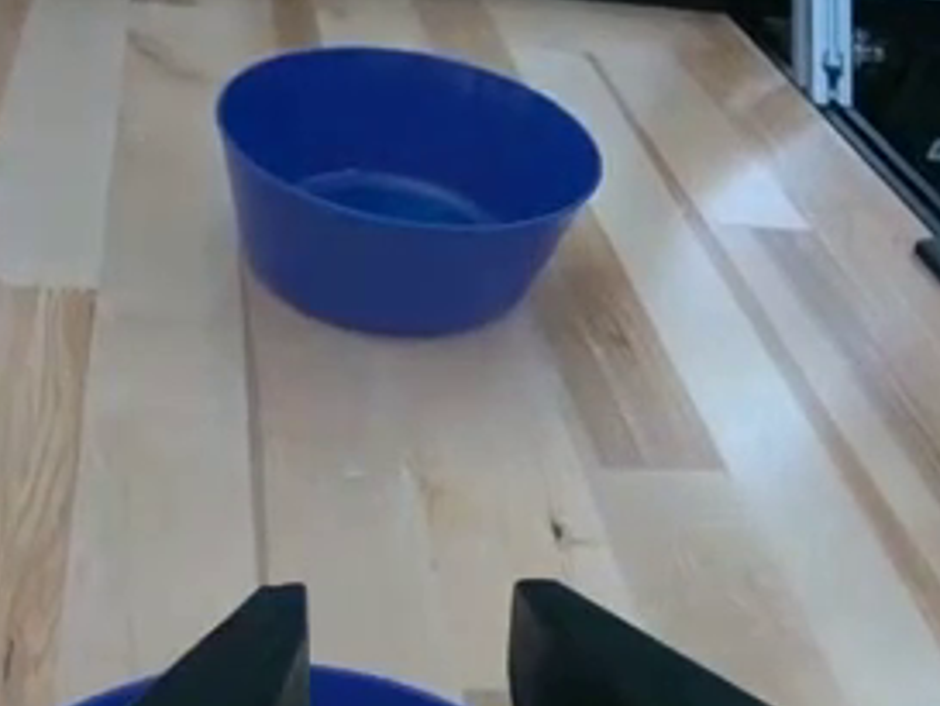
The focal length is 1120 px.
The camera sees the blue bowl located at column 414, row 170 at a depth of 40.5 centimetres.
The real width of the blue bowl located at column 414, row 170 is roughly 11.0 centimetres.
